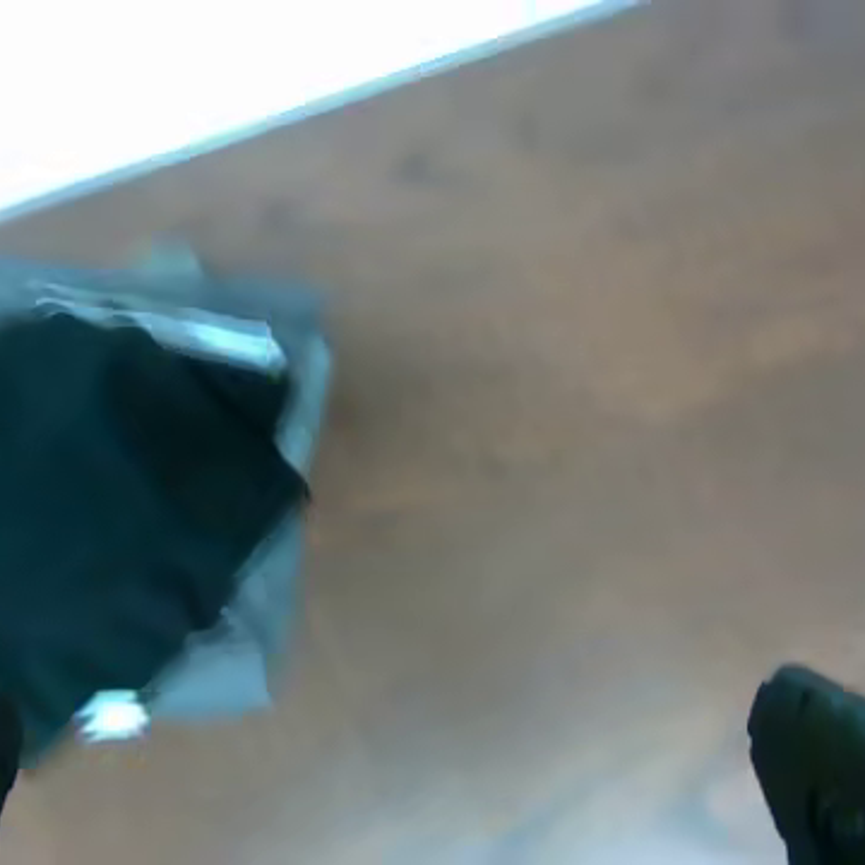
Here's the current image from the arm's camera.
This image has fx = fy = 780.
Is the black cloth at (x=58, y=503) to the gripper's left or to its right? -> Left.
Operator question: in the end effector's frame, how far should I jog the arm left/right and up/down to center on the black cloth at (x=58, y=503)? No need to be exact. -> Left by 6 inches / down by 4 inches.
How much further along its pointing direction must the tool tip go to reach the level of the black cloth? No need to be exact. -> 8 inches.
